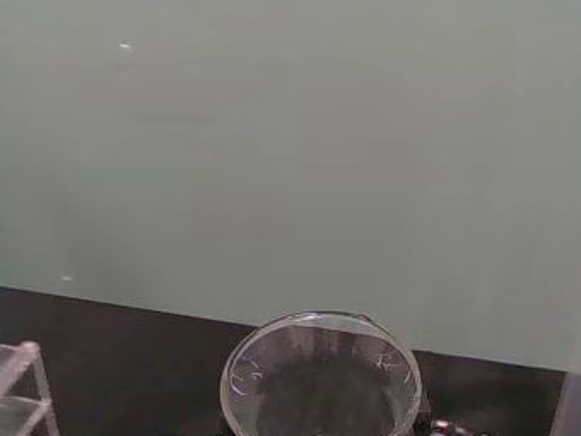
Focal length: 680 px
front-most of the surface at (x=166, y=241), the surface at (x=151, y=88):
The surface at (x=151, y=88)
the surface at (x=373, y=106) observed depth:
729mm
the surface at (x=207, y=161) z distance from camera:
818mm
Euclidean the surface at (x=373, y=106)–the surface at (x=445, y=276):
242mm
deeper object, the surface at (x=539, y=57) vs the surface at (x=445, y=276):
The surface at (x=445, y=276)
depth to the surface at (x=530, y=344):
865mm
